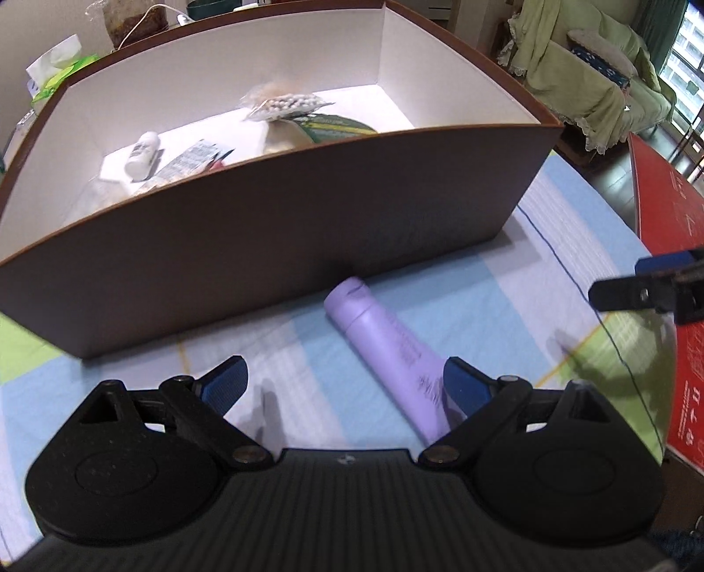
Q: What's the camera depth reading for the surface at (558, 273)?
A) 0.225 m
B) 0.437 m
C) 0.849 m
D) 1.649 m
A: A
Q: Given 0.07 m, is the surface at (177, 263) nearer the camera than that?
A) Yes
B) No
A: B
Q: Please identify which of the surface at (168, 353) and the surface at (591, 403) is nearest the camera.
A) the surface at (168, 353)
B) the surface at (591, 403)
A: B
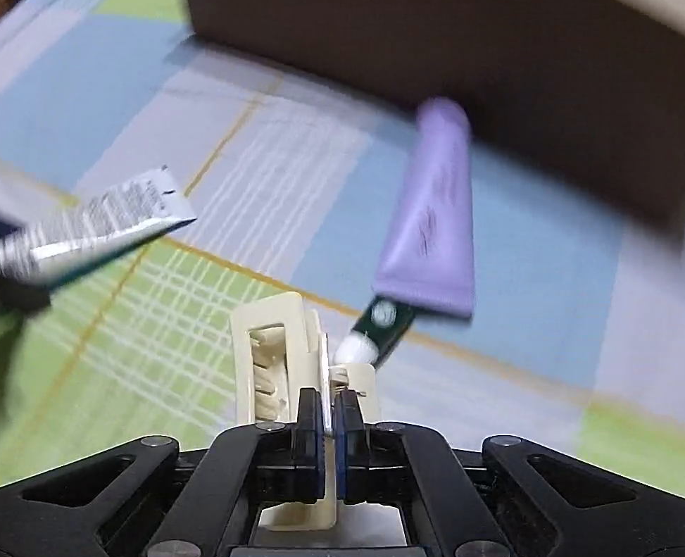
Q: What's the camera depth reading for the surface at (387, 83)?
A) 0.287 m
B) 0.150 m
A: A
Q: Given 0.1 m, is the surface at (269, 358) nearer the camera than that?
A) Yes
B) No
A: B
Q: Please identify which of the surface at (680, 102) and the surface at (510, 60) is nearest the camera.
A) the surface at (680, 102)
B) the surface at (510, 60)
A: A
